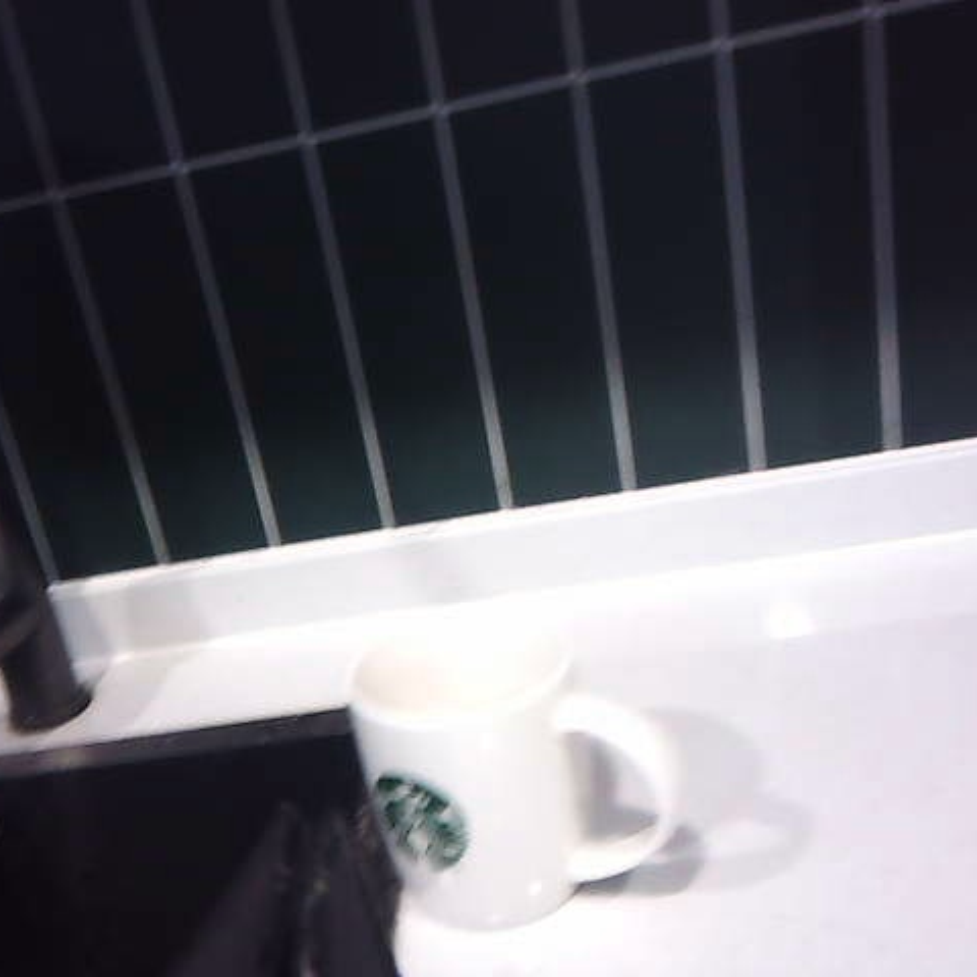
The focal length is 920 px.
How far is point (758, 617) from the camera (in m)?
0.52
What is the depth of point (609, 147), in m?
0.52
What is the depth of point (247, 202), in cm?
54.7
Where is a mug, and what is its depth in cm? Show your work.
Position in the image: (461, 731)
Edge pixels: (374, 805), (658, 731)
Span in the image = √((658 − 374)² + (805 − 731)²) = 293 px
Actual span ≈ 10.8 cm
Depth = focal length × actual span / span in the image = 920 × 10.8 / 293 = 33.9 cm
